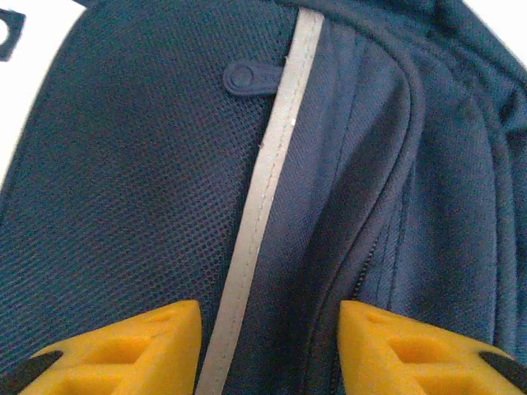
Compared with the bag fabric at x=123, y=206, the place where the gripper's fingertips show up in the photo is lower.
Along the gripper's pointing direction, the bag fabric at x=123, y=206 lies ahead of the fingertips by 0.030 meters.
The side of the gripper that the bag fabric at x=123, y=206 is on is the left.
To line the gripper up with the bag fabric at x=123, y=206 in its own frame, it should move 0.049 meters to the left and 0.020 meters up.
